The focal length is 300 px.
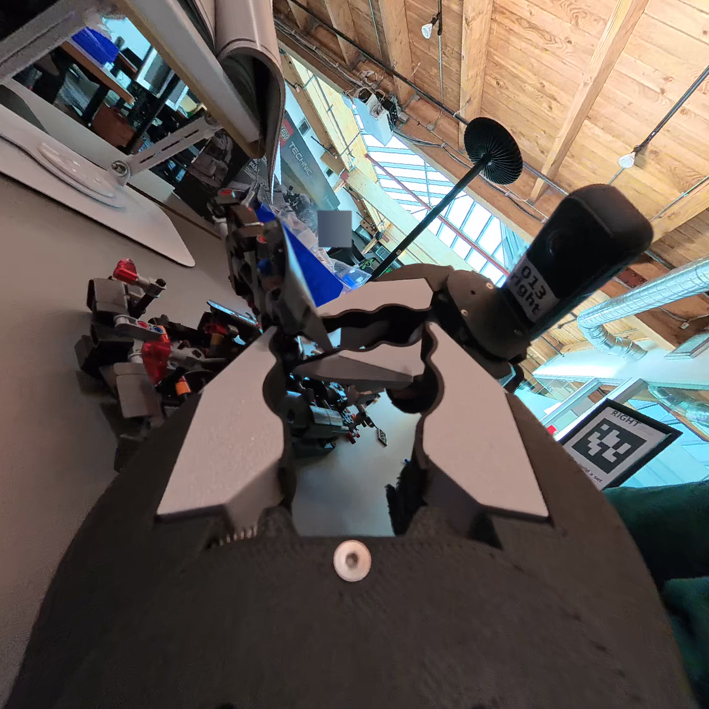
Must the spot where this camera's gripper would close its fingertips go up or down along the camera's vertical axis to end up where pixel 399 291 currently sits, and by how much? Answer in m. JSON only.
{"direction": "up", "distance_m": 0.024}

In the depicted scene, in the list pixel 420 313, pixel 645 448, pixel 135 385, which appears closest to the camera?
pixel 135 385

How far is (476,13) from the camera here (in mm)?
2645

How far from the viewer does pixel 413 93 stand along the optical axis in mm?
4464

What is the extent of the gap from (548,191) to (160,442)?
5.135m

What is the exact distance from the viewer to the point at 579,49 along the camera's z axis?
2.435 meters

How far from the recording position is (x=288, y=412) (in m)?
0.194

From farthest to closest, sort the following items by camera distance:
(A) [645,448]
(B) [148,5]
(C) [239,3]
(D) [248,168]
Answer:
(A) [645,448] > (D) [248,168] > (C) [239,3] > (B) [148,5]

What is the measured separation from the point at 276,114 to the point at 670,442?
1.234 metres

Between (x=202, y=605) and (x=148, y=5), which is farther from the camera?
(x=148, y=5)

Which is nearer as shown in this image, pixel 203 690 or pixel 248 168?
pixel 203 690

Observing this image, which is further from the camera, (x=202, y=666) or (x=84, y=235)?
(x=84, y=235)

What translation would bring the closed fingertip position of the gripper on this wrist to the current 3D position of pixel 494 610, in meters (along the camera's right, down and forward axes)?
(0.021, 0.053, -0.108)

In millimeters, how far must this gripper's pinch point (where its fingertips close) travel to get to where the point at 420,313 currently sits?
57

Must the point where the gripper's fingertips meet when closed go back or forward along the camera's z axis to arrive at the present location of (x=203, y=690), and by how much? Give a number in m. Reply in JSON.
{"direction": "back", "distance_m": 0.114}

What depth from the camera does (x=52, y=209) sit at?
240 millimetres

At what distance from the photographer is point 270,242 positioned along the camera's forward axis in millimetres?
105

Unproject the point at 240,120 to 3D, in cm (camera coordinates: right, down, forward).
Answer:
(-13.1, -26.8, 34.1)

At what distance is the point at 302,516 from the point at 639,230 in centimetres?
23.8

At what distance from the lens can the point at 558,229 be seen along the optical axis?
16.1 cm

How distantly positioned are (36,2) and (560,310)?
1247mm

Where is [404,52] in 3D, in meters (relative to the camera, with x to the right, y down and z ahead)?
(0.649, -3.922, 3.860)

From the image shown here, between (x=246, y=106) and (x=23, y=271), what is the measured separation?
11.26 inches

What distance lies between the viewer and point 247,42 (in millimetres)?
265

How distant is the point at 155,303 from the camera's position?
0.250 metres

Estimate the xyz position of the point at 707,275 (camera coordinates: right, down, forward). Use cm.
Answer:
(248.8, -55.6, 209.7)

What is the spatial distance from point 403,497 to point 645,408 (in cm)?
498.1
